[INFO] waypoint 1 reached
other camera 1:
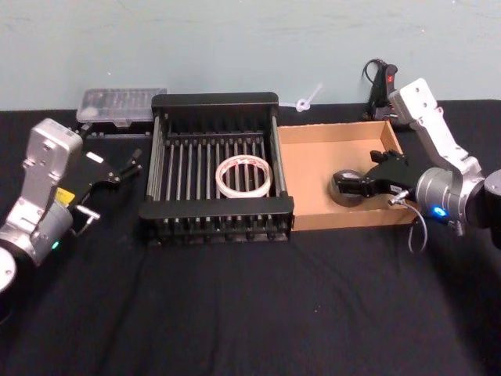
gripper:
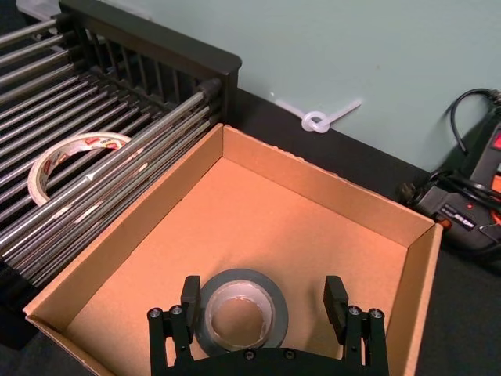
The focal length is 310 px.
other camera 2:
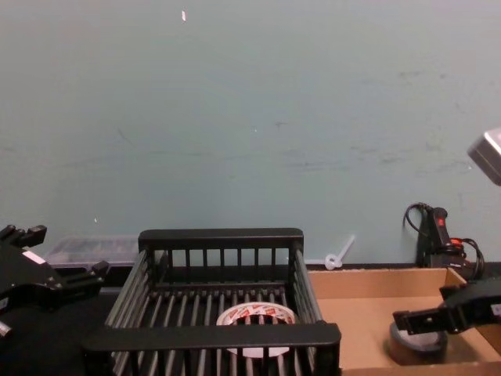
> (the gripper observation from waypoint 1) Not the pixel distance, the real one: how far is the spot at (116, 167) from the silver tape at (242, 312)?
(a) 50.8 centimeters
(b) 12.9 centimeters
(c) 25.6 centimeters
b
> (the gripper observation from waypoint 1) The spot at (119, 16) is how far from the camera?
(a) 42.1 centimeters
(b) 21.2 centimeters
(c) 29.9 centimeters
c
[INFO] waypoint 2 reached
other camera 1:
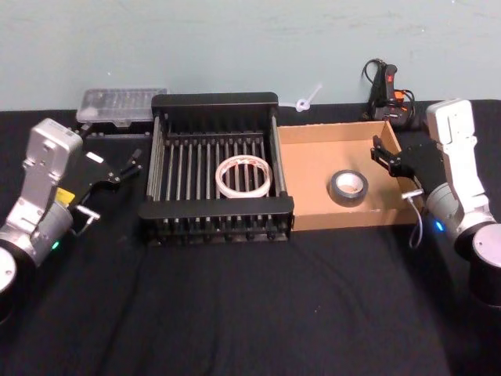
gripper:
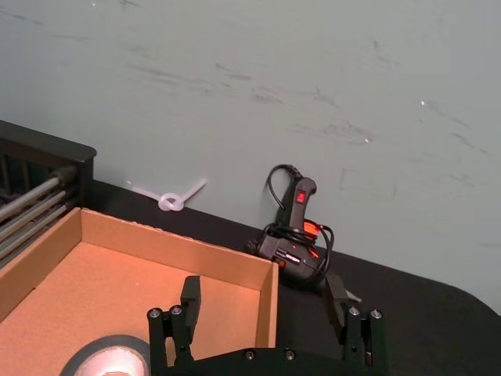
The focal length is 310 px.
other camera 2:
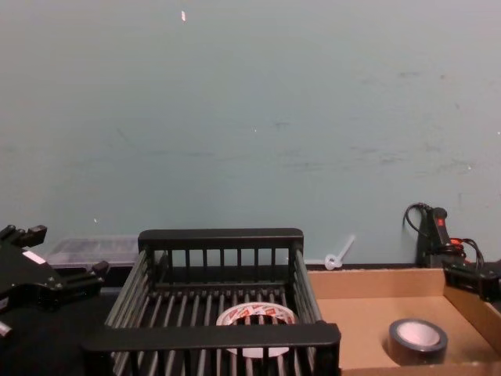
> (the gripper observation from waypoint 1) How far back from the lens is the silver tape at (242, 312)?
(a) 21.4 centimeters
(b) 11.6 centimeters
a
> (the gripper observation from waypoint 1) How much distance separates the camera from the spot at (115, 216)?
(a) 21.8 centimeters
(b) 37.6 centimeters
a
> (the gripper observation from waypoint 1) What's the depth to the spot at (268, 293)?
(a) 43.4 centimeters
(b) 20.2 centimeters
b
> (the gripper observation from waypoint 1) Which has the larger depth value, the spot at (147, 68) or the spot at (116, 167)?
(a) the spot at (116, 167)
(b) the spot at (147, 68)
b
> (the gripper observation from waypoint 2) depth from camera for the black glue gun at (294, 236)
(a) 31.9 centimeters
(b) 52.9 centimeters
a
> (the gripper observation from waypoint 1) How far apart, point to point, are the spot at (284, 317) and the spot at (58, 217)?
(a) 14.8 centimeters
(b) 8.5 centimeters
a
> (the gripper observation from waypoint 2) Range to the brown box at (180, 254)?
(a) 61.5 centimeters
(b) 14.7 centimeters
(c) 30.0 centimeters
c
